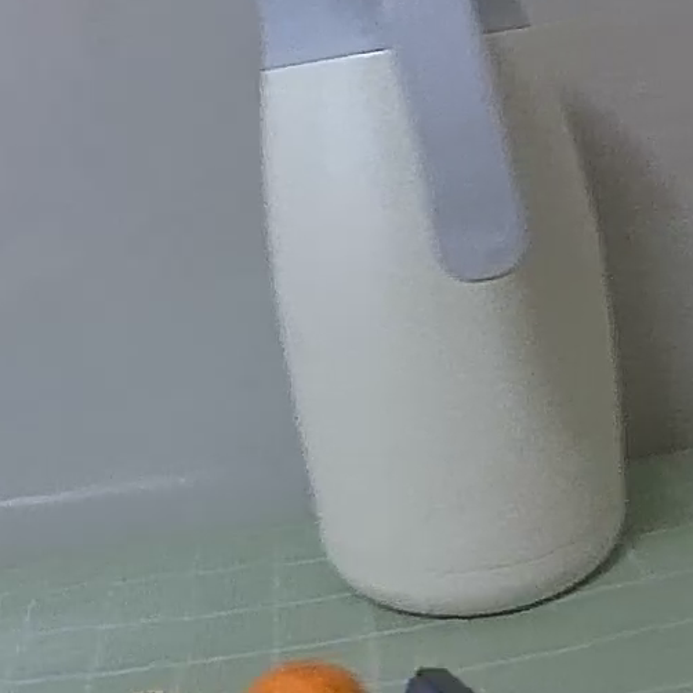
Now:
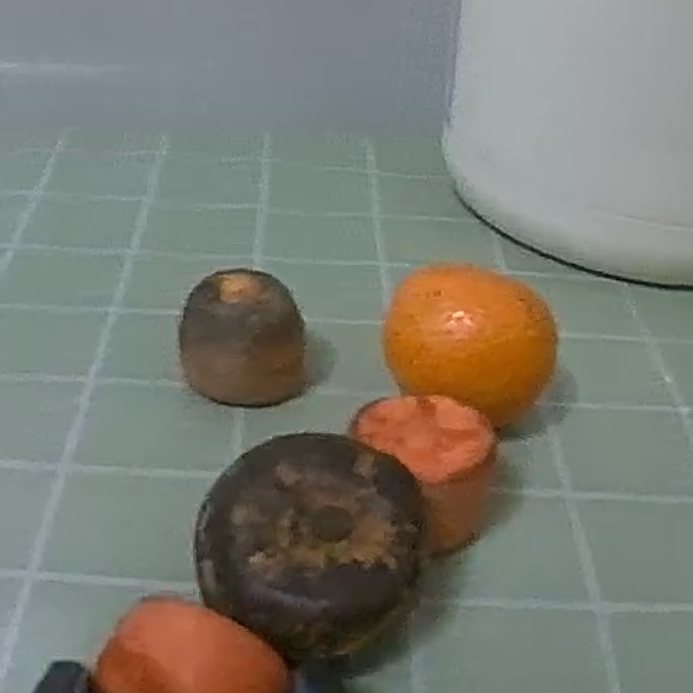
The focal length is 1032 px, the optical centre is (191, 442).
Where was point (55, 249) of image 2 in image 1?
[36, 681]
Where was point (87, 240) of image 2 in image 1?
[59, 671]
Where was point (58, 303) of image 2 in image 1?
out of view
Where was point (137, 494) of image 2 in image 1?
out of view
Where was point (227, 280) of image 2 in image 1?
out of view
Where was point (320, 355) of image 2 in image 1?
out of view
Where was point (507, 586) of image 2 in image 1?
out of view
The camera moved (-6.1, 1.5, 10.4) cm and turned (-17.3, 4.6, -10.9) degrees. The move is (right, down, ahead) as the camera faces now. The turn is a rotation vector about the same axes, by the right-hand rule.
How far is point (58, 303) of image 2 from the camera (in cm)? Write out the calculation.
In image 1: out of view, so can't triangulate
Depth ≈ 28.5 cm
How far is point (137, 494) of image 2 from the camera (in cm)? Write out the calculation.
In image 1: out of view, so can't triangulate
Depth ≈ 22.0 cm
